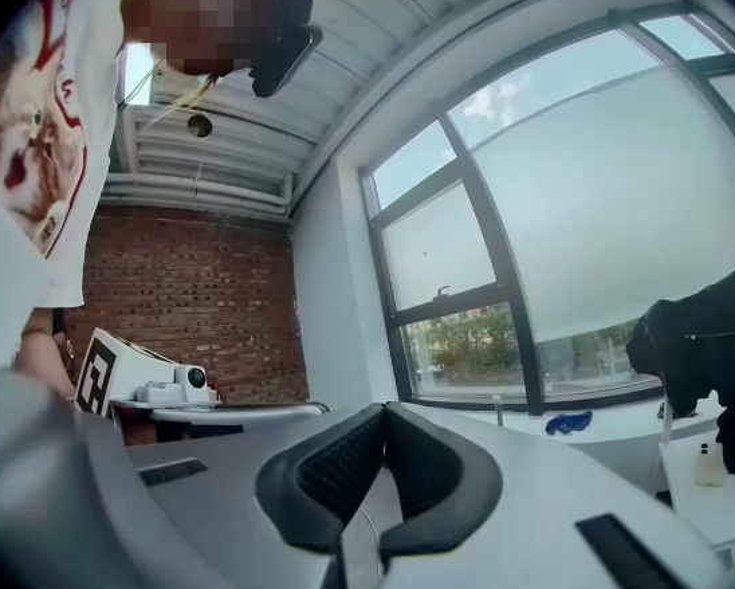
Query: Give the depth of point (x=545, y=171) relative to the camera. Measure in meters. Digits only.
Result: 0.761
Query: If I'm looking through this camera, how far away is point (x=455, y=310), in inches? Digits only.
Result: 45.9
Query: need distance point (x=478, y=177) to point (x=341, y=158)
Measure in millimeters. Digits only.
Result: 1322
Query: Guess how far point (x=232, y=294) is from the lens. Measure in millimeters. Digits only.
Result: 1923
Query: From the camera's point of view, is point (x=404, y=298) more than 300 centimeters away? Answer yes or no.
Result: No.
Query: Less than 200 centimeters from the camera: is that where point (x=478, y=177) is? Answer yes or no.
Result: Yes.
